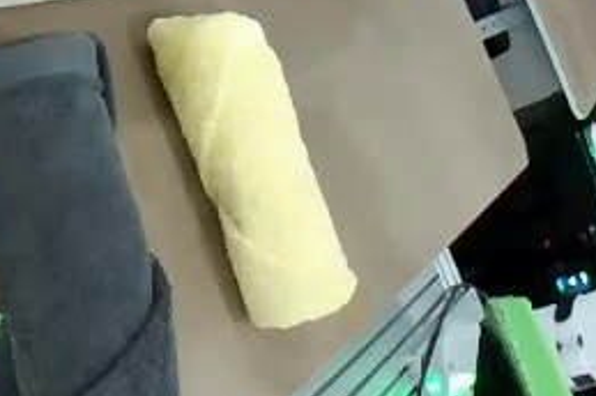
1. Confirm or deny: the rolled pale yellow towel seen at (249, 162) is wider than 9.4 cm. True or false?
False.
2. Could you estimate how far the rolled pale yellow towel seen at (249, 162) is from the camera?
53.9 cm.
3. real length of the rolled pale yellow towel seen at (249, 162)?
21.6 cm.
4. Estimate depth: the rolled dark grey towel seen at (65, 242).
38.7 cm.
